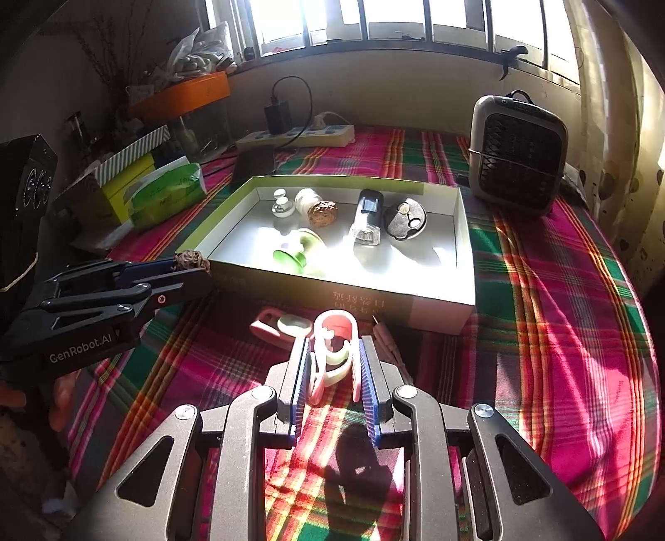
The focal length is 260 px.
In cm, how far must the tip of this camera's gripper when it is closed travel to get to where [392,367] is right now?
4.4

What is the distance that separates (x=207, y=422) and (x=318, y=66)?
2.158 feet

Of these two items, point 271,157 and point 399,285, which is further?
point 271,157

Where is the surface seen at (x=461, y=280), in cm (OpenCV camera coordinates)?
(9.8, 0.1, 17.4)

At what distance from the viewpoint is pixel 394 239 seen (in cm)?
22.9

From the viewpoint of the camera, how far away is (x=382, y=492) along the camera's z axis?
0.328 ft

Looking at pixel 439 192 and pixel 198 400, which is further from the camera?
pixel 439 192

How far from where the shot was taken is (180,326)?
0.194m

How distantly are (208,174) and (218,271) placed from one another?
0.338 metres

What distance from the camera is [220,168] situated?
44.1 centimetres

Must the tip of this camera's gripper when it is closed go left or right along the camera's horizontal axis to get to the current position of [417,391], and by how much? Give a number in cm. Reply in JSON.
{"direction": "right", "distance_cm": 2.8}

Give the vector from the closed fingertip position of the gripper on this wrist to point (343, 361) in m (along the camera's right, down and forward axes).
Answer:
(0.005, 0.001, -0.018)

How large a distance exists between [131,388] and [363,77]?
66.1 cm

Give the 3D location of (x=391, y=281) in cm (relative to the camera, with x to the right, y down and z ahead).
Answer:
(4.8, 0.2, 19.8)

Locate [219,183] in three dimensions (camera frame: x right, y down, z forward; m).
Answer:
(-0.191, -0.164, 0.388)

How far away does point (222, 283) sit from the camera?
0.677 ft

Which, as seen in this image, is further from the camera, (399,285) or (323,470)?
(399,285)

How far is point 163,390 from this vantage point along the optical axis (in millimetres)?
153

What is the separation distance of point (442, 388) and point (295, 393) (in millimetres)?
103

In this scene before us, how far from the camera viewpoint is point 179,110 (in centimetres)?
40.7

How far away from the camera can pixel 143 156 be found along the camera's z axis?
384mm

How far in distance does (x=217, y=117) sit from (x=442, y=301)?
69.8 centimetres

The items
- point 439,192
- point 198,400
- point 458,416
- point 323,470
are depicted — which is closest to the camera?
point 458,416

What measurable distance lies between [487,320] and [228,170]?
470mm

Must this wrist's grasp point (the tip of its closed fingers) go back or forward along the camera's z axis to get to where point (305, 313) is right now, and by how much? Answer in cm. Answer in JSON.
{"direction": "forward", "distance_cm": 5.8}

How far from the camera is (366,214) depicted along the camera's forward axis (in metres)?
0.226

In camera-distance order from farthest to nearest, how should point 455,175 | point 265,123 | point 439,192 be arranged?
point 265,123
point 455,175
point 439,192
